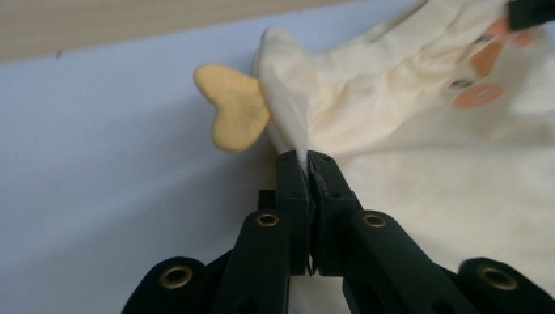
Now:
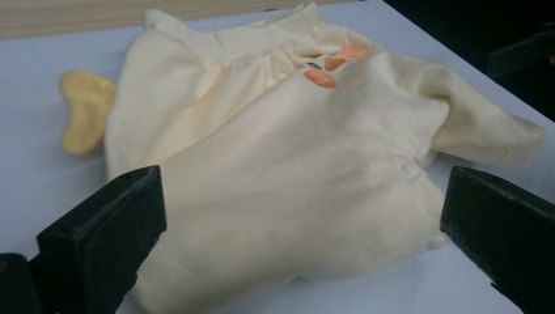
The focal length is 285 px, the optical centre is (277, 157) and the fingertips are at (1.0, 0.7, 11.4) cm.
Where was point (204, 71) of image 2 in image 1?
[319, 92]
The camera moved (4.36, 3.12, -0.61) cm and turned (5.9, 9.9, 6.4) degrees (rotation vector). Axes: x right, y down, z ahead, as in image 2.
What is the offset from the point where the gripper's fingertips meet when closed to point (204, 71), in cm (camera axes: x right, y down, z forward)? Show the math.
Match in image 1: (319, 92)
Lens distortion: small
With the camera's turn undone = (319, 92) rotated by (-5.9, -9.9, -6.4) degrees = (264, 121)
Parallax in x = 264 - 204 = 60 px
Pixels from centre = 264 - 277 = -13 px
Depth = (focal length × move right - pixels from centre × move ahead) / parallax = (285 × 4.36 - (-13) × (-0.61)) / 60 = (1242.6 - 7.93) / 60 = 1234.67 / 60 = 20.6 cm
Right of the camera = (x - centre x) × depth / focal length = (204 - 277) × 20.6 / 285 = -5.3 cm
Down from the camera = (y - centre y) × depth / focal length = (71 - 157) × 20.6 / 285 = -6.2 cm
Offset = (right, down, depth) - fingertips = (-5.3, -6.2, 20.6) - (1.0, 0.7, 11.4) = (-6.3, -6.9, 9.2) cm
Between the fingers? no
